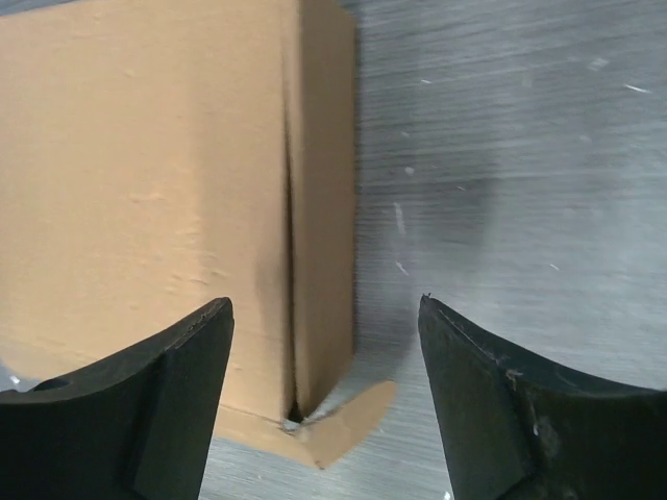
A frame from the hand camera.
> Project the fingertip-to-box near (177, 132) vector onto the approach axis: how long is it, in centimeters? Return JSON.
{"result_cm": 6.8}
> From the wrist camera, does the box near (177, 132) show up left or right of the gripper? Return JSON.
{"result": "left"}
